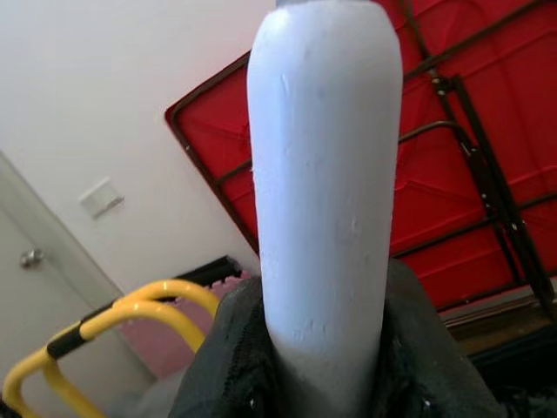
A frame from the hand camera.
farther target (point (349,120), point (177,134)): Point (177,134).
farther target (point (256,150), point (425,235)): Point (425,235).
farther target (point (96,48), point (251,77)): Point (96,48).
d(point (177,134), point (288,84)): 86 cm.
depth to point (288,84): 6 cm.
